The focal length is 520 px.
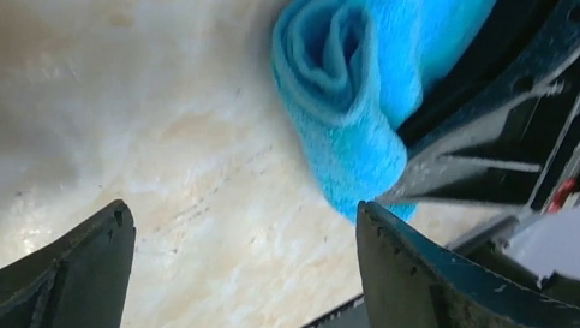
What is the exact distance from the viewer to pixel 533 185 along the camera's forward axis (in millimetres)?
248

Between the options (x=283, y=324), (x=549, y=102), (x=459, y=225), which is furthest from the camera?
(x=459, y=225)

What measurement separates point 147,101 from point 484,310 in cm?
11.2

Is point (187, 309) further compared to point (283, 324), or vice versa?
point (283, 324)

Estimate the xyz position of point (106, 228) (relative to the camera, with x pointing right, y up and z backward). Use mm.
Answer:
(-43, -15, -118)

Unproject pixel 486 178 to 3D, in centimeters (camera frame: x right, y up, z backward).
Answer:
(9.3, -0.7, -25.7)

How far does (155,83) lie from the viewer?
0.500 feet

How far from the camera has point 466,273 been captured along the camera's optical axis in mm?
98

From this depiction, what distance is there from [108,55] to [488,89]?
0.16 meters

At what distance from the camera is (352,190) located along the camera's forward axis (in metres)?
0.22

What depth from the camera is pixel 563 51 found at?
214 millimetres

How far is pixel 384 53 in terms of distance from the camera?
0.19 m

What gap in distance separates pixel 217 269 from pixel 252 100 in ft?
0.30

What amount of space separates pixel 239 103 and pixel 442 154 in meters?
0.10

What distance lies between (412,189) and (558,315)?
6.60 inches

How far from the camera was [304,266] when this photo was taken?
1.004 feet

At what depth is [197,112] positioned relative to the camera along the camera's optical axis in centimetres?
17.3

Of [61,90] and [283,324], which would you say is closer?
[61,90]

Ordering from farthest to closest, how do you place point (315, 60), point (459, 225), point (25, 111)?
point (459, 225)
point (315, 60)
point (25, 111)

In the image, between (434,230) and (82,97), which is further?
(434,230)

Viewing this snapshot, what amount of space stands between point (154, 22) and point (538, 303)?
112 mm

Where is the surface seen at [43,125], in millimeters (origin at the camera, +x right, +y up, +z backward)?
(-66, 10, -133)

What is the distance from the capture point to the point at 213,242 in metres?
0.22
